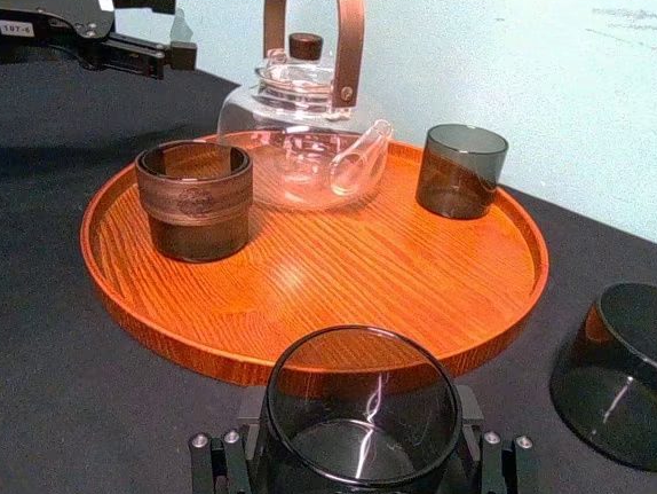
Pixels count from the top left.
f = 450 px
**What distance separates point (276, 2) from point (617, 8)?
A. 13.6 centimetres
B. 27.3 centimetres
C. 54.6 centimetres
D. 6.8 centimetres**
B.

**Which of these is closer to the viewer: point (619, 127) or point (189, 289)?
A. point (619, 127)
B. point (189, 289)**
B.

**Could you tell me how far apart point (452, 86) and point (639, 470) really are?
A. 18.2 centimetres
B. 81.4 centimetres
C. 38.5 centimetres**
C.

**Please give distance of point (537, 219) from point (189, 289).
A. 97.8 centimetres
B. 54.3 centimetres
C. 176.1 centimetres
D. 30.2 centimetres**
D.

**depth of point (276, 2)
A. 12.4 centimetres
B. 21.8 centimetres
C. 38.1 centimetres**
C.

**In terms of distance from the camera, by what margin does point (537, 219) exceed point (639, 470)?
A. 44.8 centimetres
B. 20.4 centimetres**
B.

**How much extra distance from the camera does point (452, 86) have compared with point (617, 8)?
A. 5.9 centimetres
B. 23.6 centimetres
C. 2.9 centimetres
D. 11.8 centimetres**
D.

